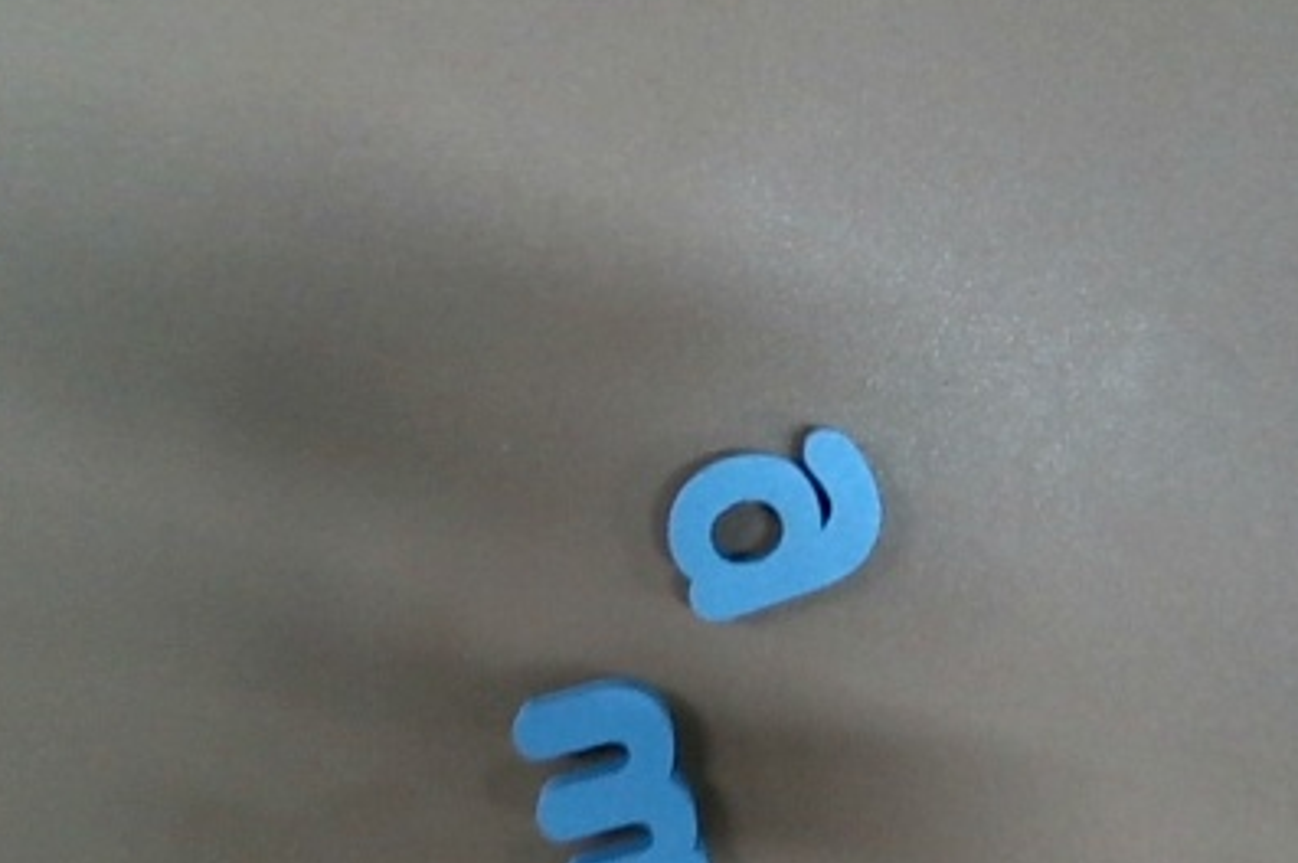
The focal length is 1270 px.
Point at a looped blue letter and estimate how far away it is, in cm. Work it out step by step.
Location: (822, 495)
Opposite edges: (671, 556), (877, 492)
Span in pixels = sqrt((877 - 671)**2 + (556 - 492)**2) = 216 px
True span ~ 3.3 cm
Distance = focal length * true span / span in pixels = 1270 * 3.3 / 216 = 19.4 cm
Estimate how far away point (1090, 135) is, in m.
0.200
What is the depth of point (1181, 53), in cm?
19.9
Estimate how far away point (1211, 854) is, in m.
0.211
